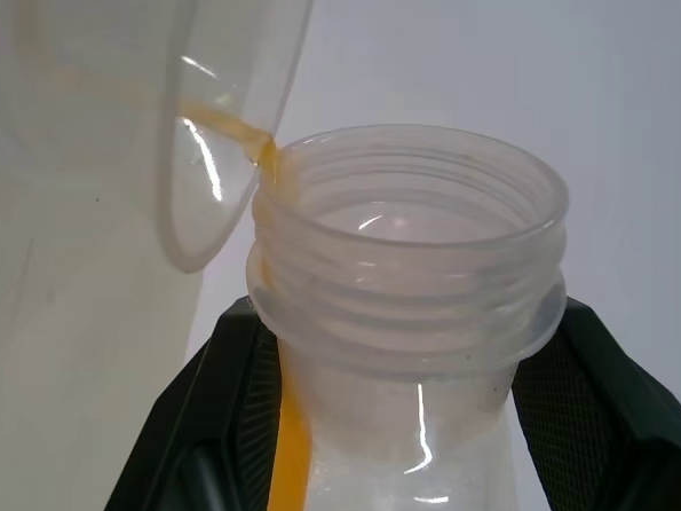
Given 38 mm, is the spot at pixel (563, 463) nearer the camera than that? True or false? false
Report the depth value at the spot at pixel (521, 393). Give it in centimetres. 8.2
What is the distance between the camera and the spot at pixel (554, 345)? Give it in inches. 2.9
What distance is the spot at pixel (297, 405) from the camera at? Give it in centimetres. 8.5
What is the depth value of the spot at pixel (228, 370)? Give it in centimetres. 6.6
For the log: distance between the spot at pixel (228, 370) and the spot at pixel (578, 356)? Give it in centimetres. 5.3
